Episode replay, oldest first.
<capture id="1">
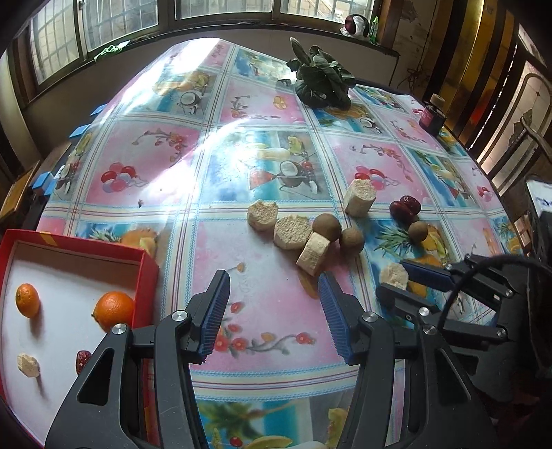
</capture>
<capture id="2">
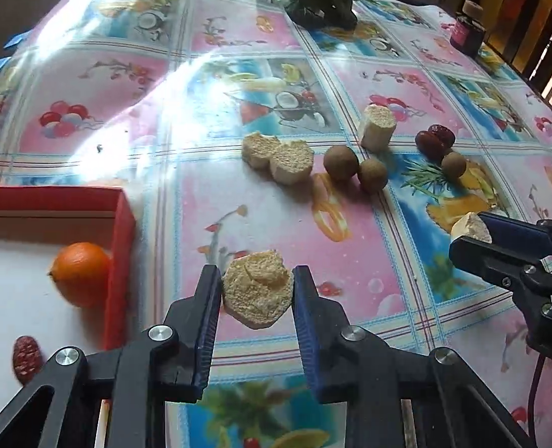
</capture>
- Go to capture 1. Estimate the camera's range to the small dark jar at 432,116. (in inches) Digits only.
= 12.8
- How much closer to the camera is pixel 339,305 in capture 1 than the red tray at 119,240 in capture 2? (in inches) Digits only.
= 2.3
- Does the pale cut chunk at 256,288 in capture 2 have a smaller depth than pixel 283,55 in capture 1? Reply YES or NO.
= YES
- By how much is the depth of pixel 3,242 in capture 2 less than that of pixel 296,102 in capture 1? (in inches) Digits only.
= 7.1
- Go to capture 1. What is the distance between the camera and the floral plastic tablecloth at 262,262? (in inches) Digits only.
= 6.5
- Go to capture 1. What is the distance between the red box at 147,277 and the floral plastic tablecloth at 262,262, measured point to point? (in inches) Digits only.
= 3.5
